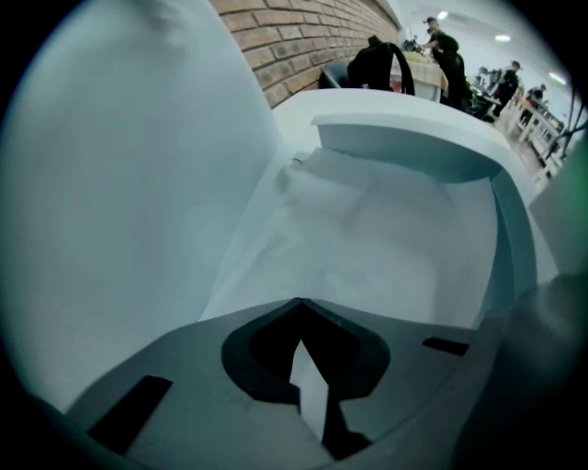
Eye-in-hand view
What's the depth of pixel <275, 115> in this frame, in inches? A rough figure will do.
~11 inches
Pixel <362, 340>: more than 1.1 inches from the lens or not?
yep
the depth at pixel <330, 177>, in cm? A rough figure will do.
~15 centimeters
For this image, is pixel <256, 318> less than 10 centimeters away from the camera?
yep
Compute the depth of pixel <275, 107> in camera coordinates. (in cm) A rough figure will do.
~32 centimeters
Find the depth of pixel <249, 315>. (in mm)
~77 millimeters
